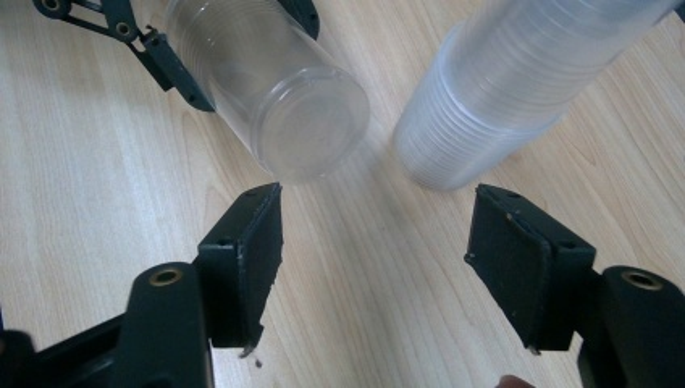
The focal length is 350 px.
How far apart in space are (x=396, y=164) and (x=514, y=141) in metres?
0.093

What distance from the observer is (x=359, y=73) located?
0.276m

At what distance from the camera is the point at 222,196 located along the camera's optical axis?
23.2 cm

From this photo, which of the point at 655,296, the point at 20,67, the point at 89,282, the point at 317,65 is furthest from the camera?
the point at 20,67

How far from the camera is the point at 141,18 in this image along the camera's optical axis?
0.263 meters

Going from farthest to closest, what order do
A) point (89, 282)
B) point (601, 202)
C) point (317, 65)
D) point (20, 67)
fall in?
point (601, 202) > point (20, 67) > point (89, 282) > point (317, 65)

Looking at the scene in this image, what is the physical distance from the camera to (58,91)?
9.36 inches

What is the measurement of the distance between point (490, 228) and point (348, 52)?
22.8 centimetres

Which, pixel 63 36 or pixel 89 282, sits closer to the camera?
pixel 89 282

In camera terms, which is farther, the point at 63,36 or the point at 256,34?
the point at 63,36

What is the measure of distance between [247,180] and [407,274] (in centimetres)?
12.5

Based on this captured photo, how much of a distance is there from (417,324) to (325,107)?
6.25 inches

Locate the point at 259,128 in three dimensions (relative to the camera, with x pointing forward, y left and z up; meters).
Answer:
(0.126, 0.029, 0.024)

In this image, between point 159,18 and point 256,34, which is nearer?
point 256,34

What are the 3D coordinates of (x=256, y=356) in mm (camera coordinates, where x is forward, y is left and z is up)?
(207, 50, -96)

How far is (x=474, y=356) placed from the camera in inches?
8.85

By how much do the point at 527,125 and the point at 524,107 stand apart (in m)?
0.013

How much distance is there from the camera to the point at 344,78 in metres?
0.130

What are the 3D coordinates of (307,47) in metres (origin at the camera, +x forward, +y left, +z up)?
(0.137, 0.013, 0.058)

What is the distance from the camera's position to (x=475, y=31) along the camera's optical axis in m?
0.154

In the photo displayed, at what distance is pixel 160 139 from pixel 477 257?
219mm

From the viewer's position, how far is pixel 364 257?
0.233 m

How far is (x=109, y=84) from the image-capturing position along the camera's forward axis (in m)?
0.244
